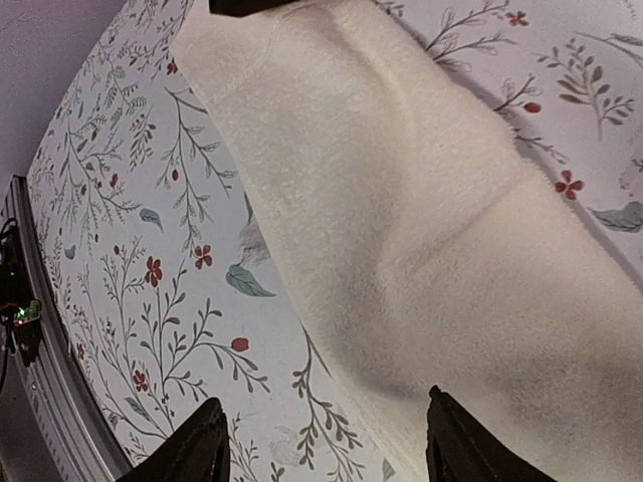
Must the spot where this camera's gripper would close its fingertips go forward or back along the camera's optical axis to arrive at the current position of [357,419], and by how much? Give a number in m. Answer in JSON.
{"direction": "forward", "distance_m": 0.045}

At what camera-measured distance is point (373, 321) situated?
5.42 inches

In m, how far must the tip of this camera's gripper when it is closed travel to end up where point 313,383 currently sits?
0.06

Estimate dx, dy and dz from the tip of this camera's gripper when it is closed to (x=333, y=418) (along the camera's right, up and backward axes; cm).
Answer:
(0.3, -3.0, -4.9)

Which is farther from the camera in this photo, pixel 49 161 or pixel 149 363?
pixel 49 161

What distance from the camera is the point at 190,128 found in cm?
20.8

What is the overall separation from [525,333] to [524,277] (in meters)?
0.02

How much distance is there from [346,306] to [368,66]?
4.52 inches

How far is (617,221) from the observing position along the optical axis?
0.10 m

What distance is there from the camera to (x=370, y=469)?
131 millimetres

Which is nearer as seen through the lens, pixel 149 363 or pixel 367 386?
pixel 367 386

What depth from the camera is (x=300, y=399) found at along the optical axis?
0.492ft

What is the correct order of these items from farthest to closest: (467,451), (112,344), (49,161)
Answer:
(49,161)
(112,344)
(467,451)

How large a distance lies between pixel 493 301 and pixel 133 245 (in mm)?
221

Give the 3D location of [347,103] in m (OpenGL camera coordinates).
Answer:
(0.011, 0.064, -0.154)

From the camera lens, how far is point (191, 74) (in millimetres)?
216

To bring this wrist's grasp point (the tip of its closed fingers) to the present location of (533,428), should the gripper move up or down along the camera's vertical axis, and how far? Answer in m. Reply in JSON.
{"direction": "down", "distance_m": 0.024}

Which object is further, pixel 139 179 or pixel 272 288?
pixel 139 179

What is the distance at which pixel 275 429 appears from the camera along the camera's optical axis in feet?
0.50

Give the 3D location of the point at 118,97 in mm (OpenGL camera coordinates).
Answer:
(-194, 133, -264)

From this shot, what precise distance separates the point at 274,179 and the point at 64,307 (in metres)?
0.25

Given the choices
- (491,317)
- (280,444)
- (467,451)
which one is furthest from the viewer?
(280,444)

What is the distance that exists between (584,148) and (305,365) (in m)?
0.16

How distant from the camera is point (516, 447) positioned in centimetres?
10.7

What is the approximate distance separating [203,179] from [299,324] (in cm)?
10.5

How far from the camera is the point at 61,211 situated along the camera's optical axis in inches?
10.99

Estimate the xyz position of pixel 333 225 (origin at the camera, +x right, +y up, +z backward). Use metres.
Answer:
(0.004, 0.006, -0.150)
